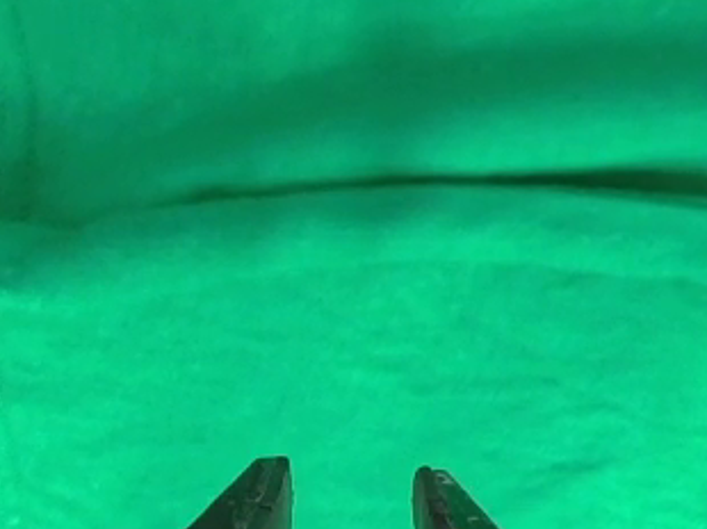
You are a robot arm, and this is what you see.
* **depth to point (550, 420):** 9.7 inches
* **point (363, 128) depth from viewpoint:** 7.3 inches
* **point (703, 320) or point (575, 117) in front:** point (575, 117)
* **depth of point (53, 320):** 8.9 inches
